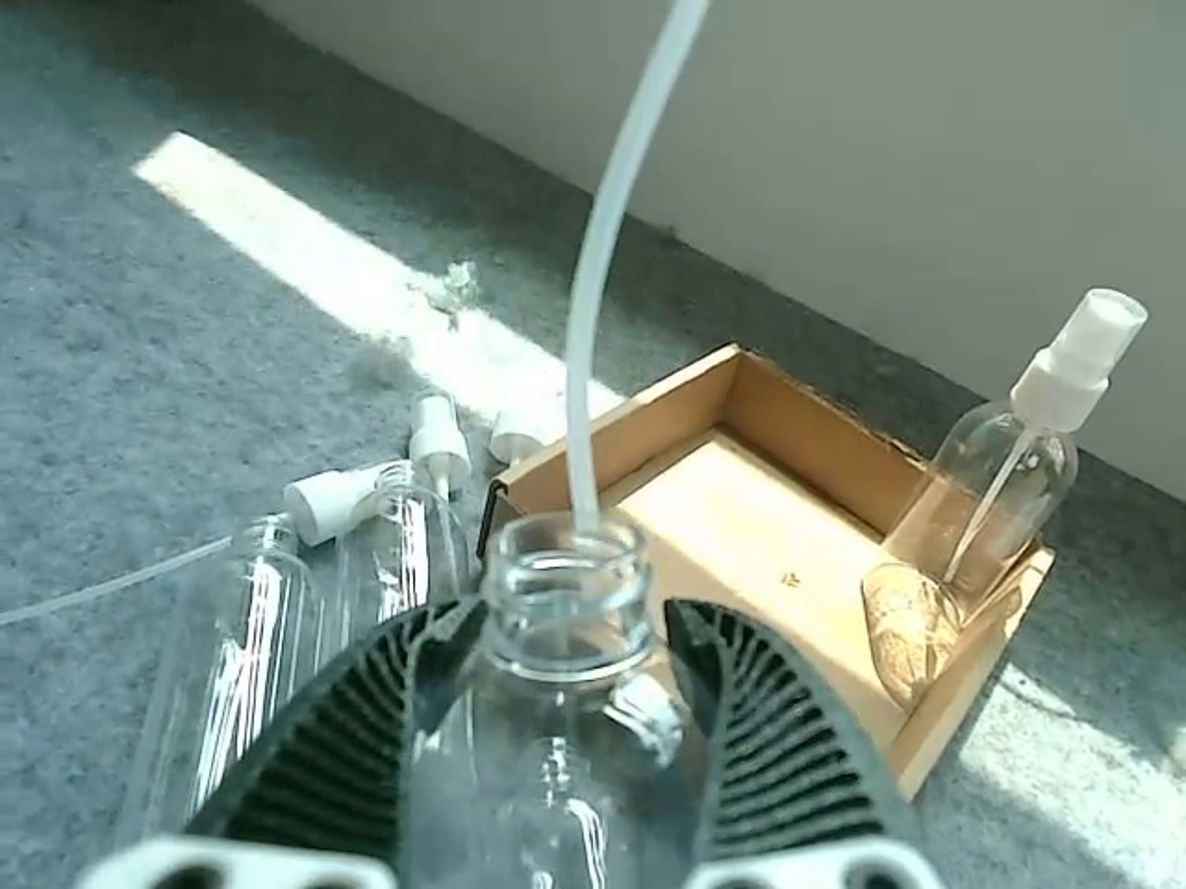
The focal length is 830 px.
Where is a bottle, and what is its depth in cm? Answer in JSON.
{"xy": [1003, 471], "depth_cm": 27.4}
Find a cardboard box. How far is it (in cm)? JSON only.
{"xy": [764, 495], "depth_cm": 35.9}
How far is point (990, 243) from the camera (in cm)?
42.8
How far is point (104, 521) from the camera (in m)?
0.279
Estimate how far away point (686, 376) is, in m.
0.342
